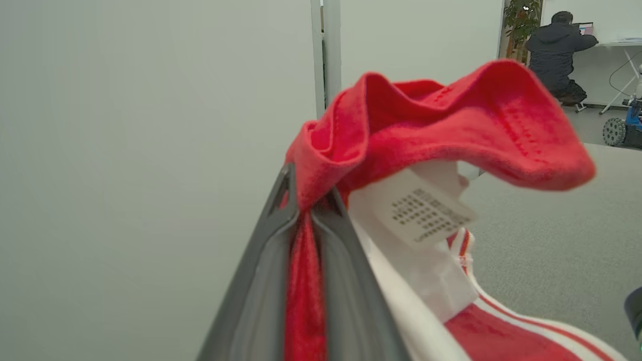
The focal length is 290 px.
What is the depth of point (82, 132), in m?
0.457
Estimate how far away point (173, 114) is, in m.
0.533
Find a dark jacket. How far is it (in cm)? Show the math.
Position in the image: (556, 41)
Endpoints: (531, 35), (572, 63)
Apparent span = √((572 − 531)² + (63 − 35)²) = 50 px
True span ≈ 45.2 cm
Distance from the camera = focal length × true span / apparent span = 290 × 45.2 / 50 = 262.2 cm
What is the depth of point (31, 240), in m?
0.449
